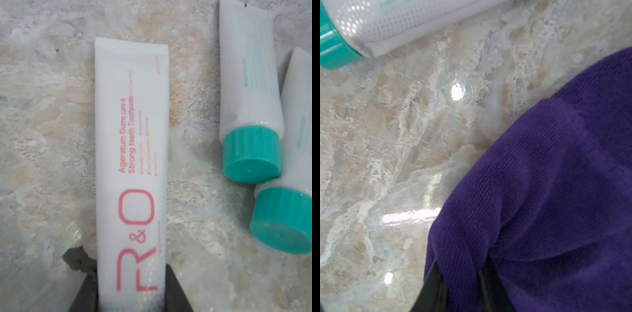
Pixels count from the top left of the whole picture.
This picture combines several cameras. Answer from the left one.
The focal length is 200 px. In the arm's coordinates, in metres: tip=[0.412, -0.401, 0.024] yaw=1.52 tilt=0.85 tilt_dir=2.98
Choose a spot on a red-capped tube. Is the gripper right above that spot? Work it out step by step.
Red-capped tube: at (130, 162)
Going straight down, the gripper lands at: (132, 270)
Error right in the image: about -0.004 m
Error up in the image: about 0.041 m
Image right, in the arm's axes = (cos(yaw), sin(yaw)) = (cos(1.52), sin(1.52)) = (0.051, 0.999)
Image up, in the arm's axes = (-sin(yaw), cos(yaw)) = (-0.999, 0.051)
Move = error right * image right + error up * image up = -0.004 * (0.051, 0.999) + 0.041 * (-0.999, 0.051) = (-0.041, -0.002) m
New position = tip + move = (0.412, -0.401) + (-0.041, -0.002) = (0.371, -0.403) m
Distance to move = sqrt((-0.041)^2 + (-0.002)^2) = 0.041 m
Lined up (within 0.02 m)? 0.041 >= 0.02, so no
